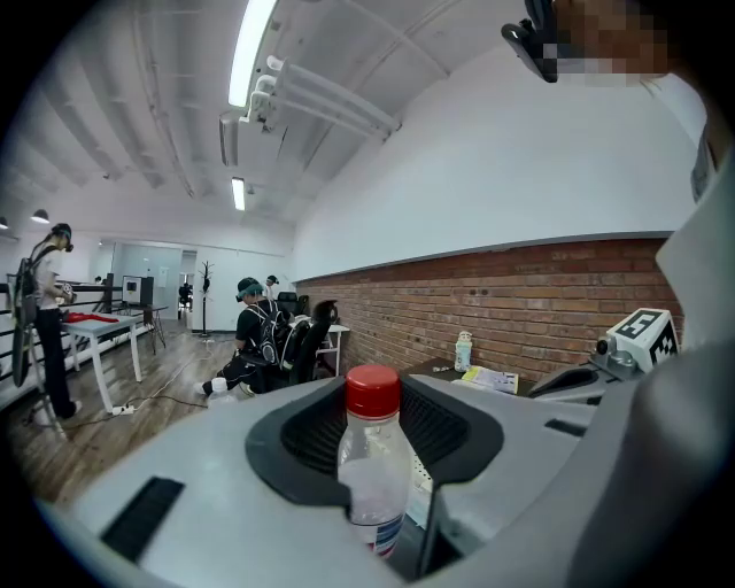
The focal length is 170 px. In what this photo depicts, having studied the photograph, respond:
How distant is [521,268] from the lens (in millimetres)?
719

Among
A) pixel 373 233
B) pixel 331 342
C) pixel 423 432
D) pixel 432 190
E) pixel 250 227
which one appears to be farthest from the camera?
pixel 250 227

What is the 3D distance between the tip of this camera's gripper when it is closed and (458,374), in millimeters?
913

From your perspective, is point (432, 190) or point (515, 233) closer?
point (515, 233)

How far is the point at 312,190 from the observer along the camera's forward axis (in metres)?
3.006

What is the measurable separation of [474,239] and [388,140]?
1464 millimetres

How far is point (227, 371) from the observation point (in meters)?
1.181

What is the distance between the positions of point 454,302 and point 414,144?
1325mm

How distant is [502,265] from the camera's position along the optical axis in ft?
2.637

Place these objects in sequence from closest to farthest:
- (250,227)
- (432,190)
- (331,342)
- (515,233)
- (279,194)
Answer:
(515,233), (432,190), (331,342), (279,194), (250,227)

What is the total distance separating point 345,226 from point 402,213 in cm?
95.9

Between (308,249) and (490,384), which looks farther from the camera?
(308,249)

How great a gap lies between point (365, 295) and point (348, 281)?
0.410 metres

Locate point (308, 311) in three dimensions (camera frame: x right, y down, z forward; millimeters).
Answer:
(-1229, 407, 3398)

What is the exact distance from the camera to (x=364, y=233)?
1677 millimetres

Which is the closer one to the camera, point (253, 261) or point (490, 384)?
point (490, 384)

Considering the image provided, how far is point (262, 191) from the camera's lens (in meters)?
2.993

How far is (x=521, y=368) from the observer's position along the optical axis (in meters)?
0.673

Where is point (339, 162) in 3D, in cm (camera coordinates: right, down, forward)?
(-45.2, -197.5, 227.5)

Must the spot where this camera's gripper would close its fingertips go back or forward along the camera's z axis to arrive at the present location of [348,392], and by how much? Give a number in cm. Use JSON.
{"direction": "back", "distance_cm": 1.9}

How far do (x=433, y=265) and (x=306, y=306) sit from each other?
9.631ft

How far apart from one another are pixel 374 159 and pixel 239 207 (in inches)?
120.38

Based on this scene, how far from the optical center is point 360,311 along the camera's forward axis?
1.885 meters

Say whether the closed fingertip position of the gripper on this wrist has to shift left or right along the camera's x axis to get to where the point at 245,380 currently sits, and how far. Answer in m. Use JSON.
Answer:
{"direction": "left", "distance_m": 1.011}

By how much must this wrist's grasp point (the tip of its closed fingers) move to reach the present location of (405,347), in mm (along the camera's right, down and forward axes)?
(285, 390, 1219)

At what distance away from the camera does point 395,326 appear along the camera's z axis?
4.715 ft

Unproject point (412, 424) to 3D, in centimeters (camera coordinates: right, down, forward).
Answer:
(2.3, 7.1, 7.8)
